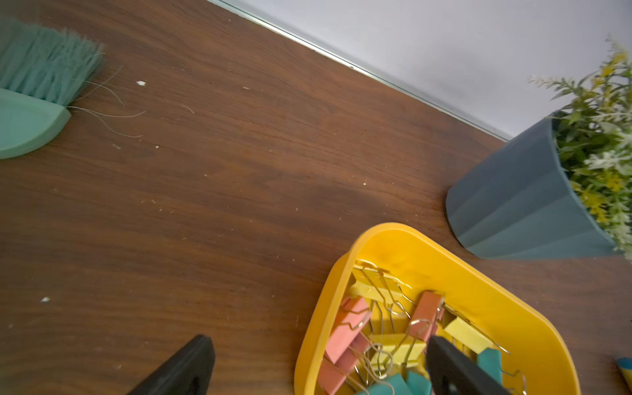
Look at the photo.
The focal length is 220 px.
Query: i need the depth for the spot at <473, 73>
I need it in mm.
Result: About 337 millimetres.
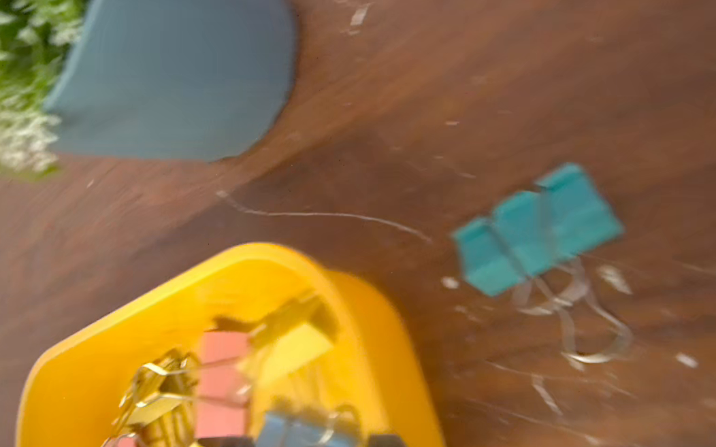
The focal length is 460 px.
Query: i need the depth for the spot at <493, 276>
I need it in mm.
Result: About 182 millimetres.
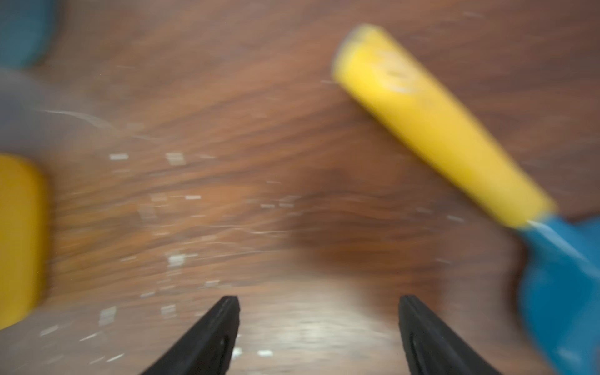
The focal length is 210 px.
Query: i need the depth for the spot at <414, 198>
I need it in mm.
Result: About 107 millimetres.
